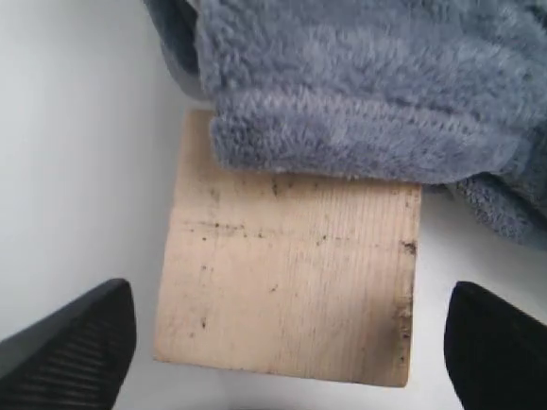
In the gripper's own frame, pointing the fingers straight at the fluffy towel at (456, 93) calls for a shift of 4.5 centimeters to the right and 5.8 centimeters up.
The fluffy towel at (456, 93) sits 7.9 centimeters from the gripper's fingertips.
